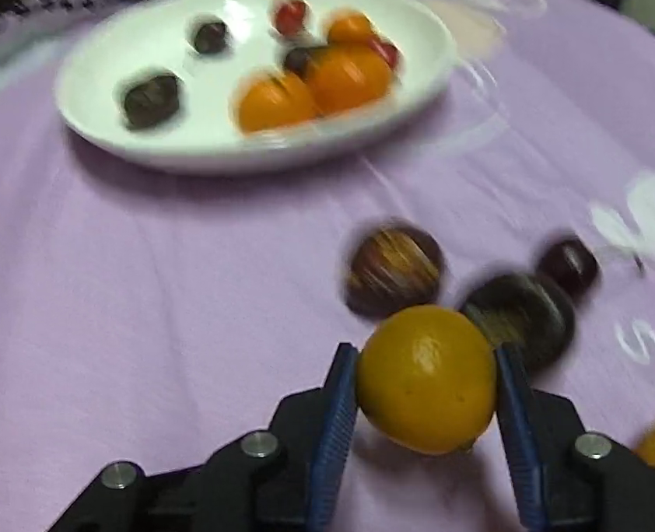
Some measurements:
The spot at column 285, row 75 — depth? A rough figure will do. Answer: Roughly 22 centimeters.
For this image, determine the depth of the spot at column 604, row 299. A rough figure will do. Answer: The spot at column 604, row 299 sits about 18 centimeters away.
Compute the depth of the spot at column 354, row 271 in camera coordinates. A rough figure will do. Answer: It's about 17 centimeters away.
Taking the spot at column 394, row 418 as the reference, how far behind it is the spot at column 467, row 6 in depth? A rough figure will do. Answer: The spot at column 467, row 6 is 29 centimeters farther back.
how far is it the spot at column 68, row 454 to the spot at column 467, row 6
A rough figure will do. Answer: Around 46 centimeters.
